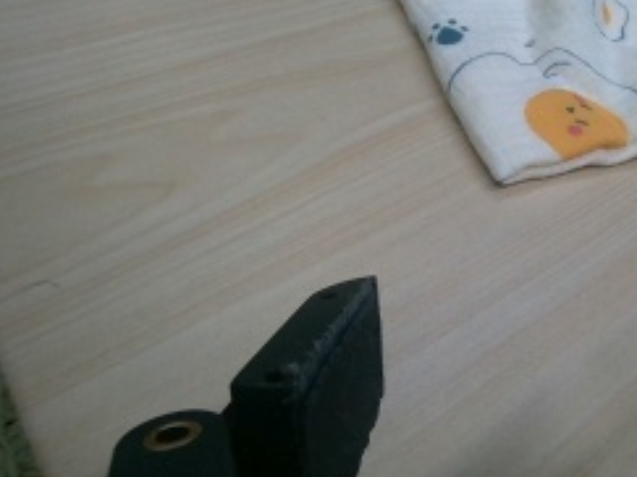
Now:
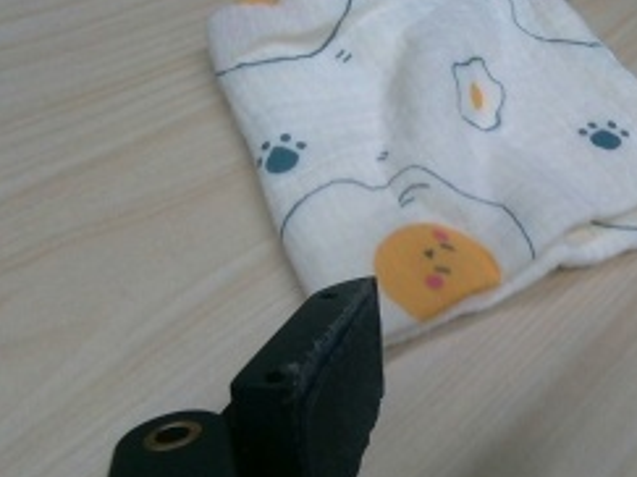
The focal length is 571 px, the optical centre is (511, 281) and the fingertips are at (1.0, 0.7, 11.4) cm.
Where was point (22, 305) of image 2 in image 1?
[247, 117]
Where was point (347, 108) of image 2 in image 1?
[499, 10]
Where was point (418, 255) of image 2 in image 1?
[561, 109]
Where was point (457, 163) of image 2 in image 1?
[592, 52]
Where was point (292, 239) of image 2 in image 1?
[458, 89]
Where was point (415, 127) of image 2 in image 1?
[558, 20]
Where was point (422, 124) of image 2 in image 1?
[565, 18]
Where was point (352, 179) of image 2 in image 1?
[506, 53]
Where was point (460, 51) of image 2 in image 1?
out of view
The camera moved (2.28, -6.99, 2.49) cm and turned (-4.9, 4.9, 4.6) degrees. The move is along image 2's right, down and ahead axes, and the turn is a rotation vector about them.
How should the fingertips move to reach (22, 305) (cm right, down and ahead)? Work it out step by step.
Match in image 1: (247, 117)
Lens distortion: small
Corrected for the turn = (247, 117) rotated by (4.9, -4.9, -4.6) degrees = (161, 79)
Parallax in y = 79 - 305 = -226 px
Pixels from centre = 79 - 281 = -202 px
Depth = (focal length × move down - pixels from centre × move ahead) / parallax = (571 × (-6.99) - (-202) × 2.49) / (-226) = (-3991.29 - (-502.98)) / (-226) = -3488.31 / (-226) = 15.4 cm
Right of the camera ≈ -13.4 cm
Down from the camera ≈ 0.7 cm
From the fingertips = (right, down, depth) - fingertips = (-13.4, 0.7, 15.4) - (1.0, 0.7, 11.4) = (-14.4, 0.0, 4.0) cm
Between the fingers? no
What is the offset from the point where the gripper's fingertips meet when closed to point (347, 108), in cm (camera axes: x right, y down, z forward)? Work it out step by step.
Match in image 1: (499, 10)
Lens distortion: small
Corrected for the turn = (499, 10) rotated by (4.9, -4.9, -4.6) degrees = (423, -51)
Parallax in y = -51 - 108 = -159 px
Pixels from centre = -51 - 281 = -332 px
Depth = (focal length × move down - pixels from centre × move ahead) / parallax = (571 × (-6.99) - (-332) × 2.49) / (-159) = (-3991.29 - (-826.68)) / (-159) = -3164.61 / (-159) = 19.9 cm
Right of the camera = (x - centre x) × depth / focal length = (347 - 511) × 19.9 / 571 = -5.7 cm
Down from the camera = (y - centre y) × depth / focal length = (108 - 281) × 19.9 / 571 = -6.0 cm
From the fingertips = (right, down, depth) - fingertips = (-5.7, -6.0, 19.9) - (1.0, 0.7, 11.4) = (-6.7, -6.7, 8.5) cm
Between the fingers? no
